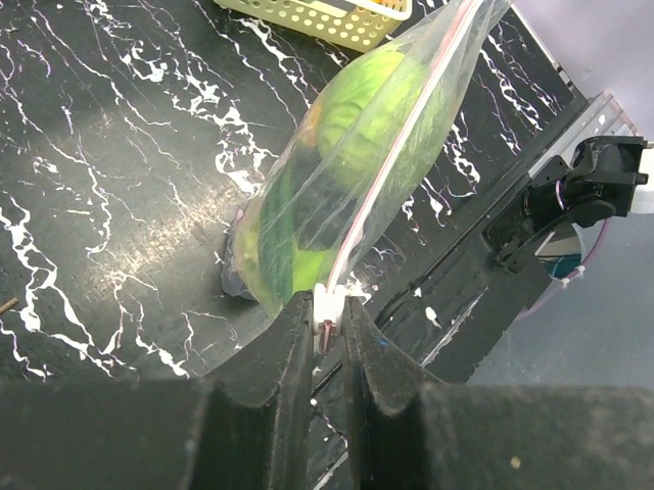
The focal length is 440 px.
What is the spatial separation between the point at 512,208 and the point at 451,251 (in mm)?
115

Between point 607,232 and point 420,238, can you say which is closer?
point 420,238

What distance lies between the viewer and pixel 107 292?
384 millimetres

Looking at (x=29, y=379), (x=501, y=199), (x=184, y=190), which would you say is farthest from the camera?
(x=501, y=199)

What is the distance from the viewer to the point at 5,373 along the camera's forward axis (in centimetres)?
34.5

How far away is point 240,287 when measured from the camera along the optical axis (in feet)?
1.370

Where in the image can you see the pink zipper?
(402, 140)

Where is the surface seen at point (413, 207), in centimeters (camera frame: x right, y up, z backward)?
(10.3, 4.4, -52.6)

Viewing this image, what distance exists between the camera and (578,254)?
0.604 m

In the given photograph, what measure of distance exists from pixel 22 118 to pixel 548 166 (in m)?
0.625

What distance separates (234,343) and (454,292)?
264 mm

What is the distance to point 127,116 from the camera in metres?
0.422

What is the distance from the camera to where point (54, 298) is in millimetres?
368

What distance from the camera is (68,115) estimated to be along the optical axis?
40.3cm

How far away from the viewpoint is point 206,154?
0.444 meters

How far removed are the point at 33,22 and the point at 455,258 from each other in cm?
49.8

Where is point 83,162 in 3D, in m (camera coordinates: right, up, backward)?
(-0.219, 0.074, -0.399)
